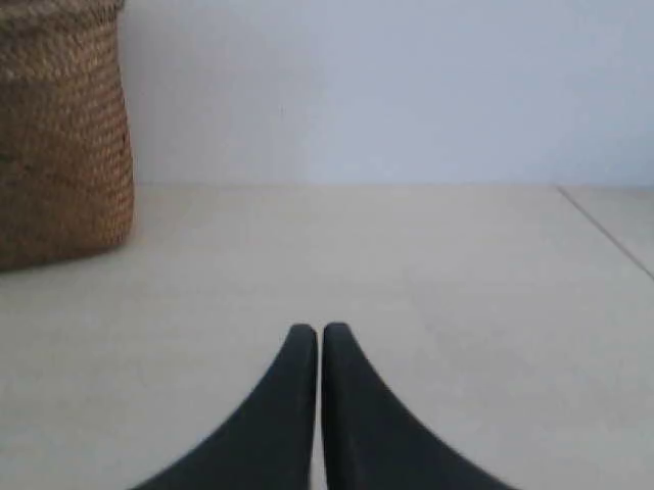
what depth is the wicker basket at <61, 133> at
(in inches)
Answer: approximately 17.7 inches
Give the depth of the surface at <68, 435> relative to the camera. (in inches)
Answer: approximately 13.2 inches
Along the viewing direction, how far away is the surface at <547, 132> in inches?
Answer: approximately 26.8 inches
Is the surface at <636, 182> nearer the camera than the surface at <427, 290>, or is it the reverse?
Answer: the surface at <427, 290>
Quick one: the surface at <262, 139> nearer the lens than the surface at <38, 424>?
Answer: no
